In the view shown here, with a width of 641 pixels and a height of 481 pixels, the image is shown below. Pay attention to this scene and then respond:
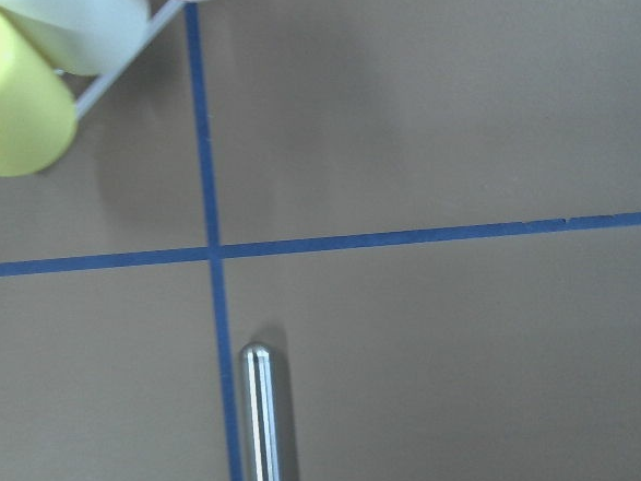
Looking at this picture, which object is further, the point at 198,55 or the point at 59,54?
the point at 198,55

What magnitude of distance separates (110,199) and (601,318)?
380 mm

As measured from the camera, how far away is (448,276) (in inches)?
15.16

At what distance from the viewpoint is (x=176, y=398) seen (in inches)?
14.86

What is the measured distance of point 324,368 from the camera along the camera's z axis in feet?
1.250

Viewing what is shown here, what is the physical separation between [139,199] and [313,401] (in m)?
0.200

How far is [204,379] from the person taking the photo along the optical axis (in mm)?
378

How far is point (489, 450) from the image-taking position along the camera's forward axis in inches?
15.22

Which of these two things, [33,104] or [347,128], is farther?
[347,128]

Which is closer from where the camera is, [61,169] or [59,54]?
[59,54]

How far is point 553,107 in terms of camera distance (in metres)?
0.387

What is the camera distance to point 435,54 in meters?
0.383

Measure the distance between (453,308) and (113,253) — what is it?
25.9 centimetres

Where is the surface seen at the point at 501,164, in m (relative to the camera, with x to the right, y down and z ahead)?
(0.137, -0.057, 0.386)

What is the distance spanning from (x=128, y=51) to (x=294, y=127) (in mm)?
129

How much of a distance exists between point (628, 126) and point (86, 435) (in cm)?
47.1

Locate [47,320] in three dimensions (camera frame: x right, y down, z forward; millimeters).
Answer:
(-203, 60, 374)

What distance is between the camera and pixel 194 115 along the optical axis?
14.85 inches

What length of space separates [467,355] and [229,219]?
0.207m

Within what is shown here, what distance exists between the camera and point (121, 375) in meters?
0.376

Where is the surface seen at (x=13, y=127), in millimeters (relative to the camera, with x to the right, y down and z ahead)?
(-157, -58, 257)
